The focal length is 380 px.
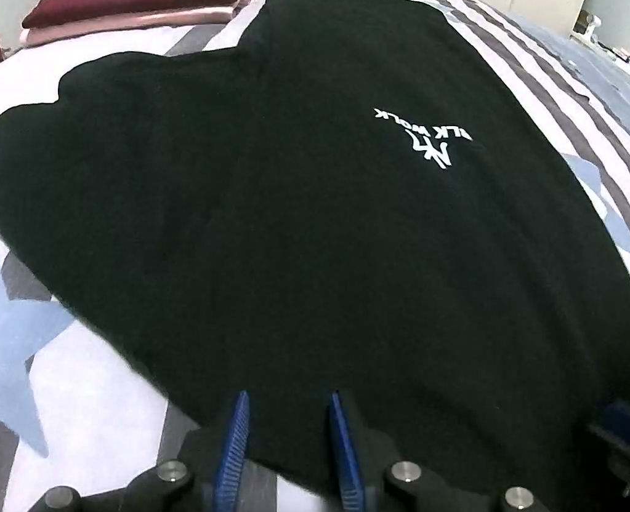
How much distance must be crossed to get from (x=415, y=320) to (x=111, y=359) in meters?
0.12

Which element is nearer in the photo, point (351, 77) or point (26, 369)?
point (26, 369)

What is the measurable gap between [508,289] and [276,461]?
13.0 cm

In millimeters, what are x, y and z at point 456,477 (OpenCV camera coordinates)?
(52, 76, 111)

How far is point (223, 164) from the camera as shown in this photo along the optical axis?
7.41 inches

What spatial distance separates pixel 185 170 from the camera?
183 millimetres

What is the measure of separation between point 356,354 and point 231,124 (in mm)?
149

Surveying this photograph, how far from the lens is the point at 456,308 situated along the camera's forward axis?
15.4 centimetres

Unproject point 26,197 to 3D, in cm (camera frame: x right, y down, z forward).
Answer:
(-15.5, -3.8, 16.2)

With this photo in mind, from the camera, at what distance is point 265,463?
0.361ft

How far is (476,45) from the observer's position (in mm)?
455

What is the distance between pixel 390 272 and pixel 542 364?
0.269 feet

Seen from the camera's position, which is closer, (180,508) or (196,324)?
(180,508)

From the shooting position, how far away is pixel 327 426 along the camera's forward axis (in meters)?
0.12

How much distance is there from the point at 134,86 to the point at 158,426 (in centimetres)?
22.8

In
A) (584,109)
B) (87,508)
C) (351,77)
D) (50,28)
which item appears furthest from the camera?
(584,109)

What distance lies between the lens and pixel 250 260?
0.15 meters

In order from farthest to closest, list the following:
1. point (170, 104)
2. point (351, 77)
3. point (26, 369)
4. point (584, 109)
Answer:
point (584, 109) → point (351, 77) → point (170, 104) → point (26, 369)

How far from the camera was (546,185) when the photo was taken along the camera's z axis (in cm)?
22.3

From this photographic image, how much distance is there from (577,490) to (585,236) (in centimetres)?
15.7

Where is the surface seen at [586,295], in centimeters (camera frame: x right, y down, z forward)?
(15.2, 1.6, 17.1)

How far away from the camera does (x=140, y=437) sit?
10.8 centimetres

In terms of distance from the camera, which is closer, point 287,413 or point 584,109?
point 287,413
